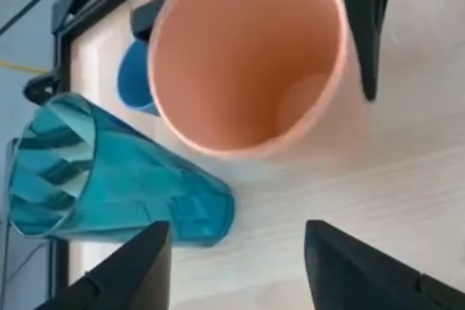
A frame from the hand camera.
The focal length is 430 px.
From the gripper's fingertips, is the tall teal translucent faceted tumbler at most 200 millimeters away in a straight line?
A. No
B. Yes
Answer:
B. Yes
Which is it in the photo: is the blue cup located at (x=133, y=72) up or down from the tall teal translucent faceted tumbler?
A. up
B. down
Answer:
A. up
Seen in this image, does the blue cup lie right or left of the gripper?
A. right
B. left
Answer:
B. left
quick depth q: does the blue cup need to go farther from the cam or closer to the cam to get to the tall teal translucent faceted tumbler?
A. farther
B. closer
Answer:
B. closer
